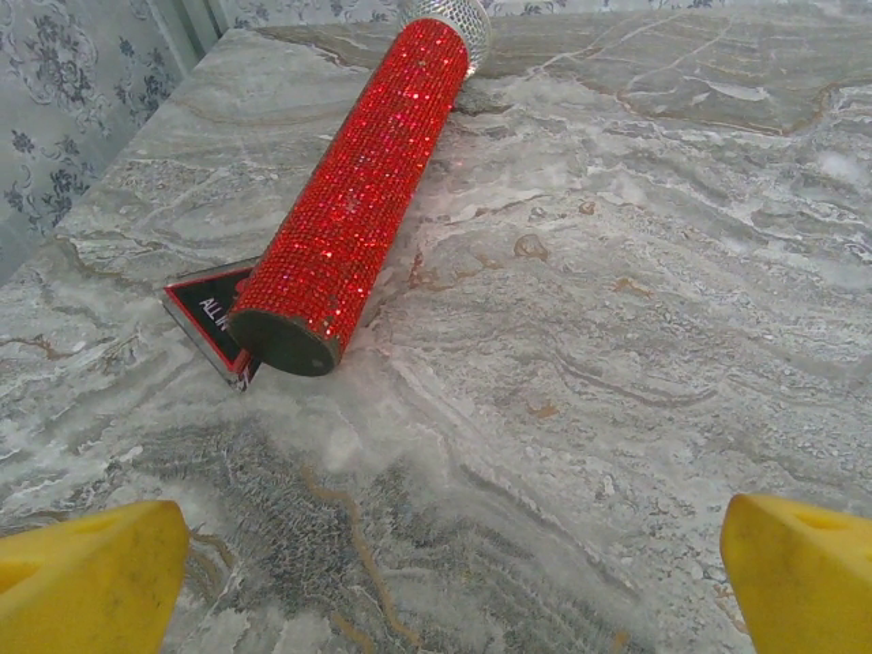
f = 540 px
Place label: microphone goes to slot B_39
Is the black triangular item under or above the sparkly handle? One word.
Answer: Under
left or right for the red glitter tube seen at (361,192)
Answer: left
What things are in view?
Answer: A sparkly red microphone and a black triangular item with a red border lie on a grey marbled surface, with two yellow gripper tips in front and floral wallpaper behind.
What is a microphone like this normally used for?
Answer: Amplifying or recording a voice
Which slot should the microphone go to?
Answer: Slot B_39
